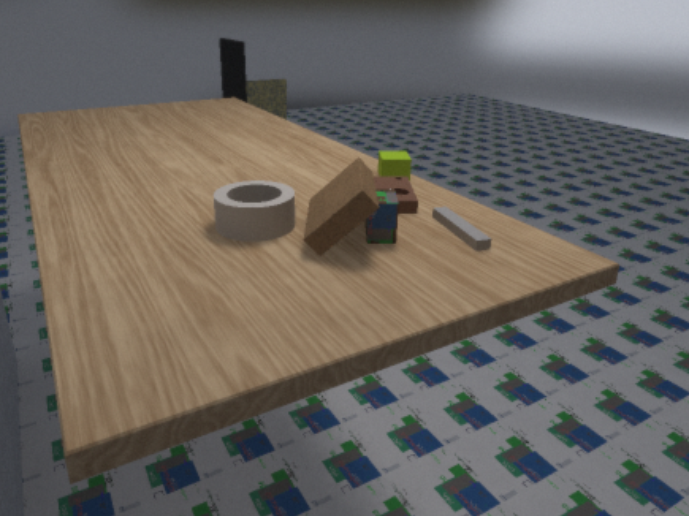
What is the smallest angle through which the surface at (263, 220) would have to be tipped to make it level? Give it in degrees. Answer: ~90 degrees.
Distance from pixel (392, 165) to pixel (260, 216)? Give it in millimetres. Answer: ~332 mm.
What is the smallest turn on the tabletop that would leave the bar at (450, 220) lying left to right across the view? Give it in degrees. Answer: ~71 degrees.
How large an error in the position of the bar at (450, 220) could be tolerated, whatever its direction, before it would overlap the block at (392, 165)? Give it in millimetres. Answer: ~169 mm.
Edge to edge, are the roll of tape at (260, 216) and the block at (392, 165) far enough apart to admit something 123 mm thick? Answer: Yes.
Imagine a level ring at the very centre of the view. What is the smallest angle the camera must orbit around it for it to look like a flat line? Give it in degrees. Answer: ~26 degrees.
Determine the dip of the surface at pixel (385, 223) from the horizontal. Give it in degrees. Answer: ~90 degrees.
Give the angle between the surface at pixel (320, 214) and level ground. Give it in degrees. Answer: ~43 degrees.
